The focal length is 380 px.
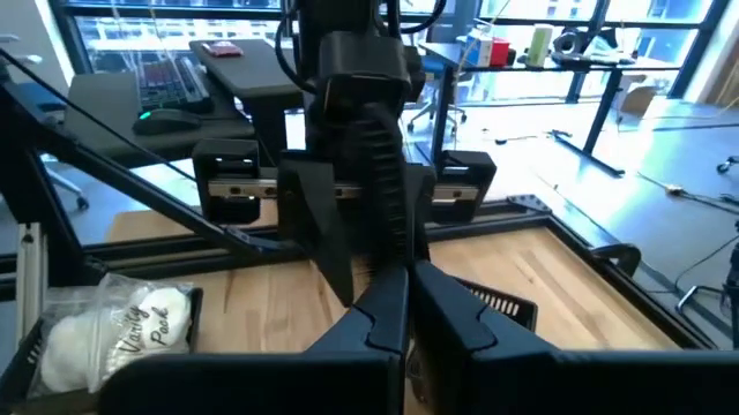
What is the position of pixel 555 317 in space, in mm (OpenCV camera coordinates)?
(233, 144, 489)

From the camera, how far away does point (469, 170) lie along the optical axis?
9.63 inches

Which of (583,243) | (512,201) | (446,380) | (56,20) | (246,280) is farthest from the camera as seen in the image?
(56,20)

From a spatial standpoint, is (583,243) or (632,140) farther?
(632,140)

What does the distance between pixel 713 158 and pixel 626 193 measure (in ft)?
4.245

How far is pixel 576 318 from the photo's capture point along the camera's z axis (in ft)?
1.604

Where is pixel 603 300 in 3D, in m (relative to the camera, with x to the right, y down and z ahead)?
(0.314, 0.129, 0.520)

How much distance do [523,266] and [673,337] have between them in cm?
19.6

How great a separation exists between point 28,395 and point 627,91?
4.729 metres

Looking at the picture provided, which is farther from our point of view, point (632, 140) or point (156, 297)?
point (632, 140)

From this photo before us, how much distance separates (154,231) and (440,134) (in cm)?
226.5

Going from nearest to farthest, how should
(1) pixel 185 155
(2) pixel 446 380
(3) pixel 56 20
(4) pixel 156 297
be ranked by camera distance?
(2) pixel 446 380 < (4) pixel 156 297 < (1) pixel 185 155 < (3) pixel 56 20

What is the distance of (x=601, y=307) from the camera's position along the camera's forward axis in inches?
19.97

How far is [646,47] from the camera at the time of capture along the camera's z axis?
13.111 feet

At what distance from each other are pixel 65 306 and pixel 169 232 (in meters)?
0.230

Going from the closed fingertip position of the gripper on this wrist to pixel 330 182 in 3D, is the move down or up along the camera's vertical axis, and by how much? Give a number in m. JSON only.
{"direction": "up", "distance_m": 0.032}

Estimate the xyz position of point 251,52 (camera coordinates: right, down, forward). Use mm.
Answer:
(-359, -440, 1055)

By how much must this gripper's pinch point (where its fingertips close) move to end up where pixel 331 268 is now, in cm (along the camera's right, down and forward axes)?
(-3.3, 1.1, 7.5)

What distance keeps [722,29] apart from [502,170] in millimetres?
3419

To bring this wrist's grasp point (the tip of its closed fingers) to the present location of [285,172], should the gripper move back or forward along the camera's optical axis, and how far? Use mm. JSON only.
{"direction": "forward", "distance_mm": 96}

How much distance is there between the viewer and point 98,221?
6.206 ft

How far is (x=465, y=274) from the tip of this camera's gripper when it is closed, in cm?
46.3

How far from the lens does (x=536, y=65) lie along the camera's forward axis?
2188 mm

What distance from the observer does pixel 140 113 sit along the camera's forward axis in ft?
2.630

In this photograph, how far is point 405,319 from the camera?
0.071 meters

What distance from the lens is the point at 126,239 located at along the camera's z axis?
565mm
